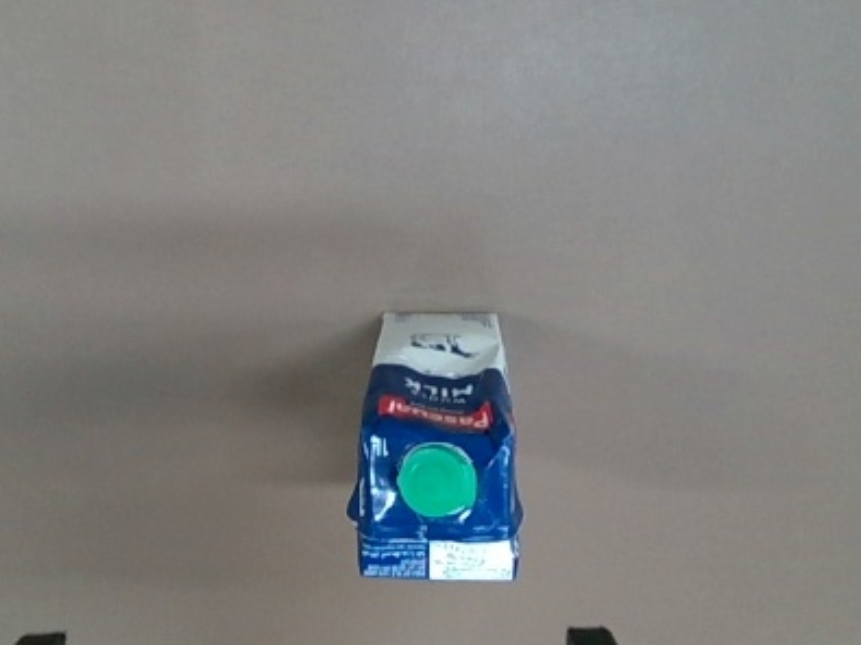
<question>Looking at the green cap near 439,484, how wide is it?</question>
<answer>0.034 meters</answer>
